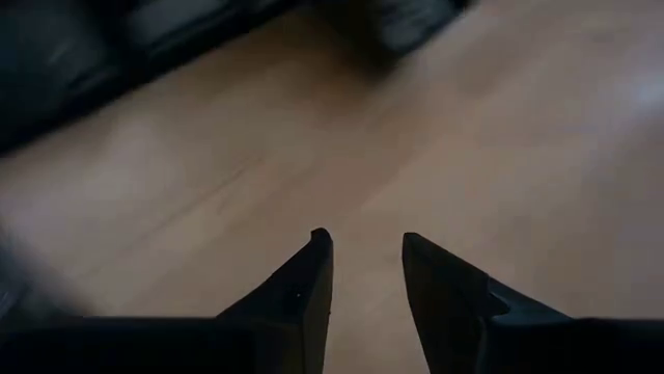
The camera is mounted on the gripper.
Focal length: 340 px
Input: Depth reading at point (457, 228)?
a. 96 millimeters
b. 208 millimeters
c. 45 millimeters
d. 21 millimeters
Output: b. 208 millimeters
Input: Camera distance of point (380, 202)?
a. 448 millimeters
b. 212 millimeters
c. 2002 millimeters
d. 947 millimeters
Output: b. 212 millimeters
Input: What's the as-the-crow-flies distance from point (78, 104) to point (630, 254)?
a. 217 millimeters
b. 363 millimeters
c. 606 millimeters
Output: b. 363 millimeters
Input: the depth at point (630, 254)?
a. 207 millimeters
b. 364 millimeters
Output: a. 207 millimeters
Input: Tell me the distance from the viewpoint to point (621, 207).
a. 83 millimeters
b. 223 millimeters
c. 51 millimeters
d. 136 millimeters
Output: b. 223 millimeters
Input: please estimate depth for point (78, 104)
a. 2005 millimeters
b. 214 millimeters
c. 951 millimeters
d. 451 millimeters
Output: b. 214 millimeters
